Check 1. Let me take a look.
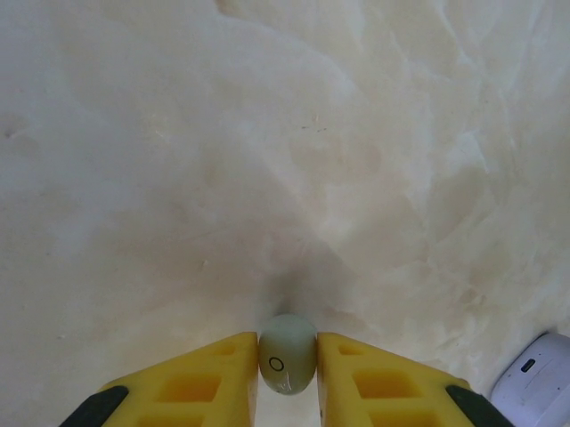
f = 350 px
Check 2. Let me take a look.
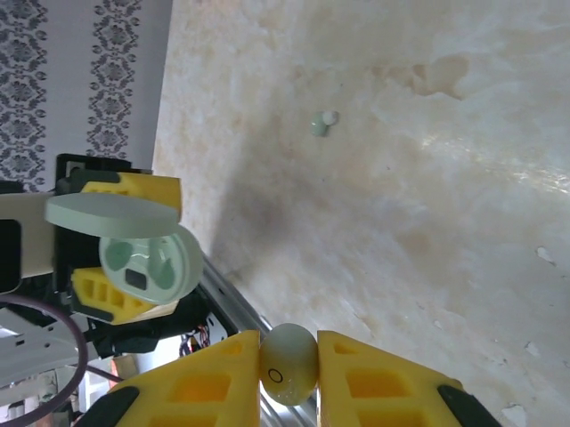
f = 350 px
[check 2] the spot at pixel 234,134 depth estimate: 43.6 cm
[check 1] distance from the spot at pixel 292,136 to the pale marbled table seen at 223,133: 1.6 cm
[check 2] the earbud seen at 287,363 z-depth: 8.2 cm
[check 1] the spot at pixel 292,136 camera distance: 7.8 cm
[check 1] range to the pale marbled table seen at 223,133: 7.0 cm
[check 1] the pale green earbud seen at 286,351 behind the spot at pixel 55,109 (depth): 2.7 cm
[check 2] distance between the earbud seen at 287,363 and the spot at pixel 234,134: 38.6 cm
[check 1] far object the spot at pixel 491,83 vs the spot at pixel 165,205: The spot at pixel 491,83
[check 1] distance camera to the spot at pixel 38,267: 6.5 cm
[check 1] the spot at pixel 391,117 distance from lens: 8.7 cm
